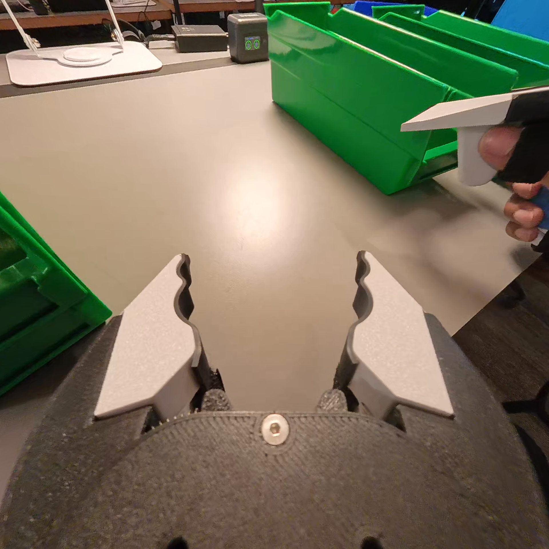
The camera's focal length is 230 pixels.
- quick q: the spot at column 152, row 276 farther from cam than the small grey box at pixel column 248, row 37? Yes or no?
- No
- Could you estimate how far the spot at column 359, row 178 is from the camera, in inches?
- In camera coordinates, the spot at column 359, row 178 has a depth of 10.9 inches.
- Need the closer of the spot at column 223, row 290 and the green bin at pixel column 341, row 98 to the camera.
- In this photo, of the spot at column 223, row 290 and the green bin at pixel column 341, row 98, the one closer to the camera is the spot at column 223, row 290.
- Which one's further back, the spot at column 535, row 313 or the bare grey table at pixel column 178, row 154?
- Of the spot at column 535, row 313 and the bare grey table at pixel column 178, row 154, the more remote from the camera is the spot at column 535, row 313.
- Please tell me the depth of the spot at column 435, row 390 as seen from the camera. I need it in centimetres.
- The camera sees the spot at column 435, row 390 at a depth of 6.2 centimetres.
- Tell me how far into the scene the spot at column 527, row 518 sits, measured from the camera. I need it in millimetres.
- The depth of the spot at column 527, row 518 is 42 millimetres.
